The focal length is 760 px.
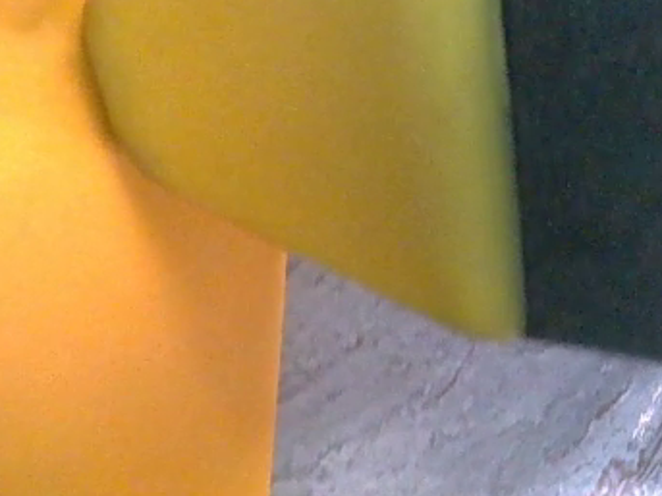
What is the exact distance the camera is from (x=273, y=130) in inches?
2.06

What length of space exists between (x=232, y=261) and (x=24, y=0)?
0.031 meters

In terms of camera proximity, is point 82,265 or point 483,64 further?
point 82,265

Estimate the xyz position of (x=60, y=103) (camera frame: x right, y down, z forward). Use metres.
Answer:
(-0.023, -0.012, 0.065)

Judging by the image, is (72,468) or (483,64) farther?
(72,468)

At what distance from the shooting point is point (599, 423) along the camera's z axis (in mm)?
141

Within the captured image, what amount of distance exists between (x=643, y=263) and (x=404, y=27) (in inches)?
0.76

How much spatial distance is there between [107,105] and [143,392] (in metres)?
0.027

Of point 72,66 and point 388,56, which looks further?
point 72,66

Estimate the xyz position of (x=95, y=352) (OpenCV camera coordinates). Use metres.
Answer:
(-0.022, 0.010, 0.069)

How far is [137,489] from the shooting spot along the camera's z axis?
0.240 ft

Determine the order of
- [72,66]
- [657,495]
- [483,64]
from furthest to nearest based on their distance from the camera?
[657,495] > [72,66] > [483,64]

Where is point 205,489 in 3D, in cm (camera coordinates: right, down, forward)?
(-1.3, 2.6, 7.9)

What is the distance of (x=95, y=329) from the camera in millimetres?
69

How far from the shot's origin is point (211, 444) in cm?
7.9

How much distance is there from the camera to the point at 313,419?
91 mm

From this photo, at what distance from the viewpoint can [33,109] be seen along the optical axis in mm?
64

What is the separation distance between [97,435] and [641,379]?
0.382 feet

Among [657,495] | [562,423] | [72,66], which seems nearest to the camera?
[72,66]

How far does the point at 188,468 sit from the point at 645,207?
53 millimetres

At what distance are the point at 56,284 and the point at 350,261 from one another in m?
0.029

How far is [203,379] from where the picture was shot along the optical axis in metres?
0.077

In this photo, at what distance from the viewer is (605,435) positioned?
0.469 feet
